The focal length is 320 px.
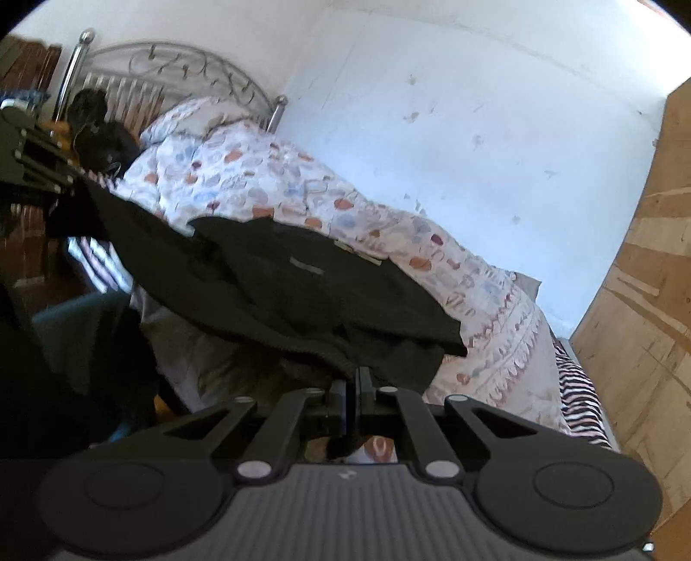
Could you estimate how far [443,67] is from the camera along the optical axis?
148.6cm

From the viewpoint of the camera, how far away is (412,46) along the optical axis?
151.8 cm

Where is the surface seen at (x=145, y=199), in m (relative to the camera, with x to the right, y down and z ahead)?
(-0.528, -0.262, 0.676)

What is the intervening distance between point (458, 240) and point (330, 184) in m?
0.963

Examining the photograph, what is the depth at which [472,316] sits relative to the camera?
720mm

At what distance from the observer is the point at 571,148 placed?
1305mm

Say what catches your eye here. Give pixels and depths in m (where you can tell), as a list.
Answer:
- garment [281, 281]
- metal headboard [173, 74]: 1.153 m

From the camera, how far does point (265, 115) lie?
1.913m

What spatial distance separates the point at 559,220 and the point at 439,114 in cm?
90.7

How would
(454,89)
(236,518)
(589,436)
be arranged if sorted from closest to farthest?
(236,518), (589,436), (454,89)

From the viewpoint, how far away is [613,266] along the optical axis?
128.9 cm

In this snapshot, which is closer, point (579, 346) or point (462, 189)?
point (579, 346)

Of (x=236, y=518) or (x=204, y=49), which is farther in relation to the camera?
(x=204, y=49)

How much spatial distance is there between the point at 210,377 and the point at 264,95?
6.969 feet

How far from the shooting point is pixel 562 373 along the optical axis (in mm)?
743

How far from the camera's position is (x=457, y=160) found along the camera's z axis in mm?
1606

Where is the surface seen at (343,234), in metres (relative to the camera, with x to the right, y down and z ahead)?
(-0.016, -0.182, 0.882)

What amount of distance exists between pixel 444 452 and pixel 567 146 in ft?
6.329
